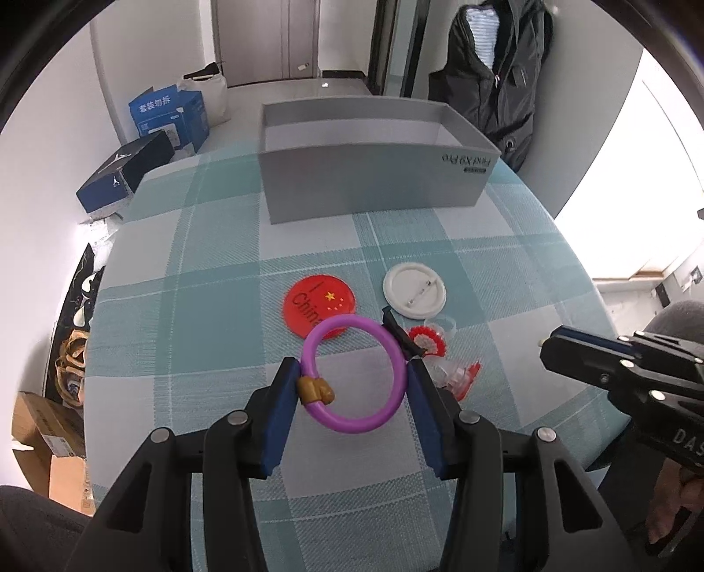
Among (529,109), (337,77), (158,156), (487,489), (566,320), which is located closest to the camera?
(487,489)

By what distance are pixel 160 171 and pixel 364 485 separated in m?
0.349

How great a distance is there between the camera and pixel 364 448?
12.6 centimetres

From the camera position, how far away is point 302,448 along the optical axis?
0.403ft

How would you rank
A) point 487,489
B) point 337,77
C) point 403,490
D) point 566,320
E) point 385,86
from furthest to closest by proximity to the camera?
1. point 337,77
2. point 385,86
3. point 566,320
4. point 403,490
5. point 487,489

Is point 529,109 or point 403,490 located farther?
point 529,109

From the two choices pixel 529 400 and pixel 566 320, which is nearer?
pixel 529 400

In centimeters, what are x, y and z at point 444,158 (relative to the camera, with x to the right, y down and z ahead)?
(6.8, -10.3, 17.0)

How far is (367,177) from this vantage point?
0.175 meters

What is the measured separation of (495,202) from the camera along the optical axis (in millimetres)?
233

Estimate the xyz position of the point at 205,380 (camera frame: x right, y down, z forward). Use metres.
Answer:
(-0.083, 0.046, 0.134)

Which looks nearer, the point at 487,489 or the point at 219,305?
the point at 487,489

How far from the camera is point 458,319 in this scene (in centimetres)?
16.7

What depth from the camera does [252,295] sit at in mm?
163

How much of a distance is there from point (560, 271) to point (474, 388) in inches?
6.04

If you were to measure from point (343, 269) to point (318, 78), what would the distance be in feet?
7.833

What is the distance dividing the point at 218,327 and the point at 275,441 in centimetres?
9.9

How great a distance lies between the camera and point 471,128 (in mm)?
192

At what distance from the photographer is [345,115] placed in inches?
8.36

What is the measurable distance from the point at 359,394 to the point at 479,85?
19.67 inches

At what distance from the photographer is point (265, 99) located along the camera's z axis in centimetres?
137.6

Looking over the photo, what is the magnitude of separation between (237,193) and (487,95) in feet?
1.450

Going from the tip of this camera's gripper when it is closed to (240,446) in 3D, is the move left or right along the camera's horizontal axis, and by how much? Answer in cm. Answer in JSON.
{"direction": "left", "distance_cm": 3.2}

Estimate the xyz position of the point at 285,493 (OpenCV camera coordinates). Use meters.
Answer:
(-0.034, 0.098, 0.109)

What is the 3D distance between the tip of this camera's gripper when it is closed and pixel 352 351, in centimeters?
2.2

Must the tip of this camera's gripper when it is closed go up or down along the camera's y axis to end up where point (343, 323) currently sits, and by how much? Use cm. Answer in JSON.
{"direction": "up", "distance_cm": 2.4}

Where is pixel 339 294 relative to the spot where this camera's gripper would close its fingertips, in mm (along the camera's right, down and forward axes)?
(-7, -38, 30)
